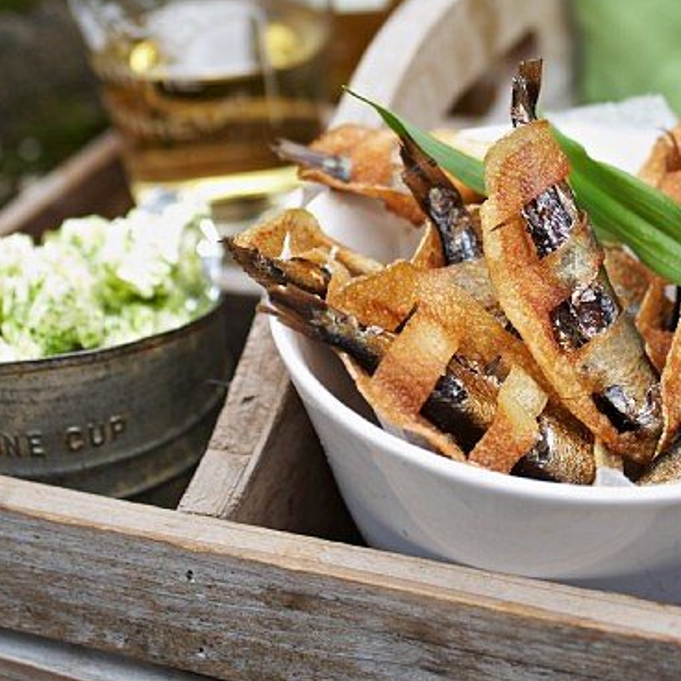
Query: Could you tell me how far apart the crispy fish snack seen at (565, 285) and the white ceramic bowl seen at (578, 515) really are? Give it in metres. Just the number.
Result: 0.058
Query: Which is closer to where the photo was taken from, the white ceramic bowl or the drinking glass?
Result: white ceramic bowl
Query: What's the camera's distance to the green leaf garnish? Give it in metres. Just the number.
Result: 0.587
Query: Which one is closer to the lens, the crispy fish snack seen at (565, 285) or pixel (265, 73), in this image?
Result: crispy fish snack seen at (565, 285)
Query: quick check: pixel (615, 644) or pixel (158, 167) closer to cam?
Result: pixel (615, 644)
